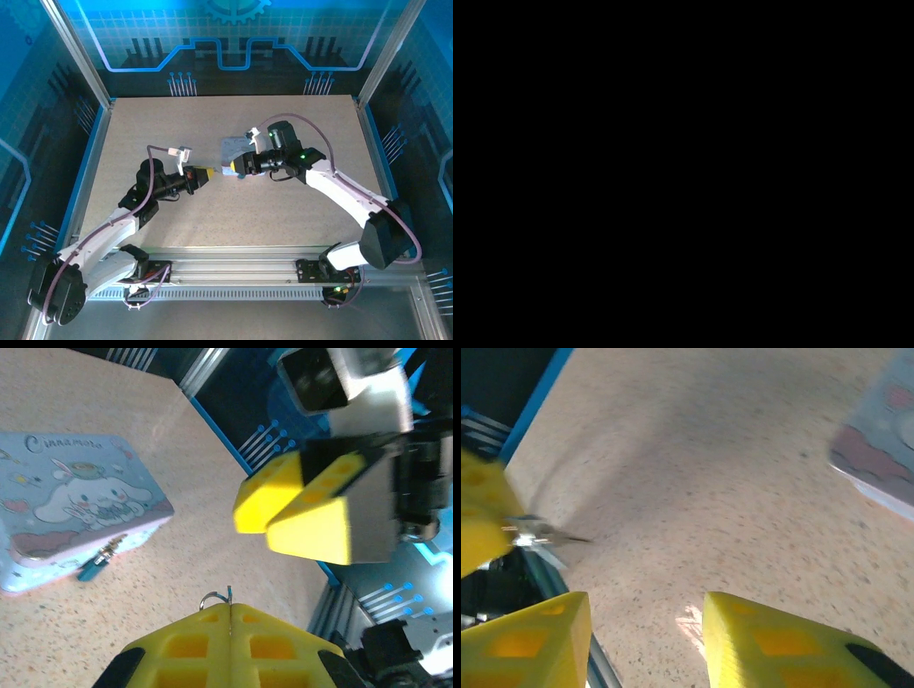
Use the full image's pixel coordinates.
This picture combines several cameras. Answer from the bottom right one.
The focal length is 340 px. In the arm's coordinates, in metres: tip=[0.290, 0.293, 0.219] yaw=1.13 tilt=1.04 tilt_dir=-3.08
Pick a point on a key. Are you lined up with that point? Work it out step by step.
Key: pixel (553, 538)
Spot straight below the gripper: (833, 617)
Offset right in the image ~ -0.056 m
Offset up in the image ~ 0.029 m
Image right, in the arm's axes = (cos(yaw), sin(yaw)) = (cos(1.13), sin(1.13)) = (0.427, 0.904)
Image up, in the arm's axes = (-sin(yaw), cos(yaw)) = (-0.904, 0.427)
Move = offset right * image right + offset up * image up = -0.056 * (0.427, 0.904) + 0.029 * (-0.904, 0.427) = (-0.050, -0.038) m
Target = tip + move = (0.290, 0.293) + (-0.050, -0.038) = (0.240, 0.255) m
Distance to move = sqrt((-0.050)**2 + (-0.038)**2) = 0.063 m
Lined up (within 0.02 m)? 0.063 >= 0.02, so no
